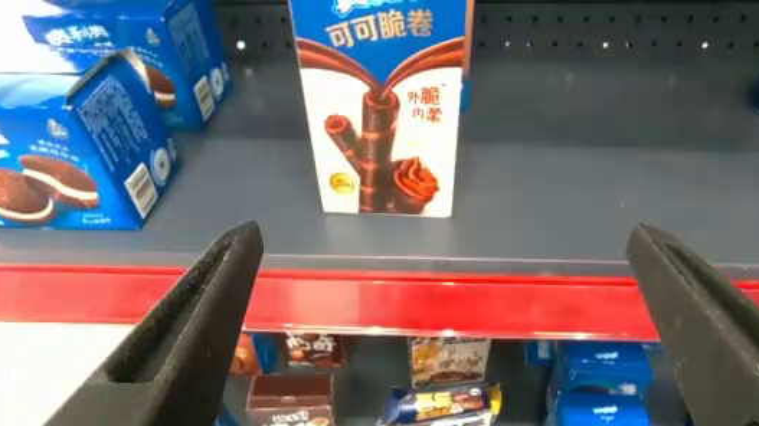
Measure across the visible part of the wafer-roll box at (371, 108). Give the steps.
Actual span: about 7.9 cm
Opposite edges: (307, 108), (458, 108)
Apparent span = 458 - 307 = 151 px
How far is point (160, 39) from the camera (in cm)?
31.6
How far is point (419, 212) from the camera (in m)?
0.285
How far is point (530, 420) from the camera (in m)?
0.600
